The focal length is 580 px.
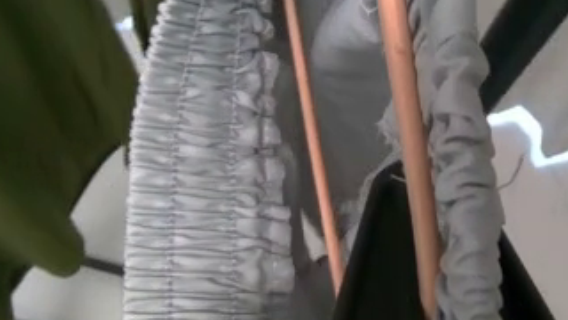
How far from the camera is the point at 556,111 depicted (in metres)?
1.22

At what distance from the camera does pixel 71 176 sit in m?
0.61

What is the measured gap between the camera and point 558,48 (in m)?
1.06

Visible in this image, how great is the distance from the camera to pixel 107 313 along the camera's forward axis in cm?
108.3

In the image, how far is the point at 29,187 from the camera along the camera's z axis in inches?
21.29

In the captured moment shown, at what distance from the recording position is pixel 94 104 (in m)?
0.58

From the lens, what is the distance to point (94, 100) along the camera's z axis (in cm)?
58.2

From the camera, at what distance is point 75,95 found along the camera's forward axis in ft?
1.81

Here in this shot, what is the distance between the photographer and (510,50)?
193mm
